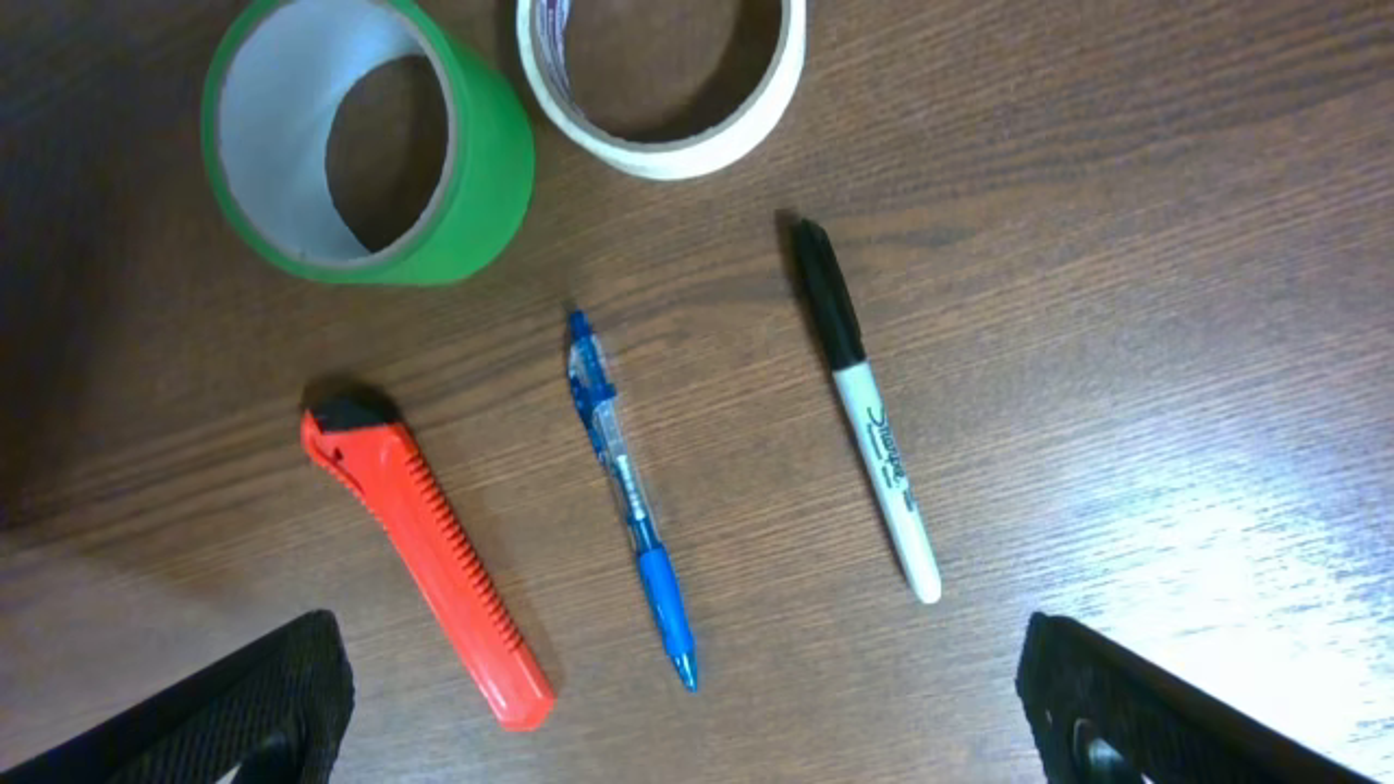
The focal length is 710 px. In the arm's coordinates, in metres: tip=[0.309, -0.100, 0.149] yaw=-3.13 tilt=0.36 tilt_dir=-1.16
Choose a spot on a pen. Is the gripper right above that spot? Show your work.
Pen: pixel (593, 390)
Where the gripper would land: (758, 444)
Offset right in the image ≈ -0.058 m
Offset up in the image ≈ 0.019 m
Image right, in the arm's axes = (cos(yaw), sin(yaw)) = (cos(-3.13), sin(-3.13)) = (-1.000, -0.012)
Image up, in the arm's axes = (-sin(yaw), cos(yaw)) = (0.012, -1.000)
Move = offset right · image right + offset up · image up = -0.058 · (-1.000, -0.012) + 0.019 · (0.012, -1.000) = (0.058, -0.018) m
New position = tip + move = (0.309, -0.100) + (0.058, -0.018) = (0.367, -0.118) m
Distance to move = √(0.058² + (-0.018)²) = 0.061 m
Lined up (within 0.02 m)? 0.061 ≥ 0.02, so no
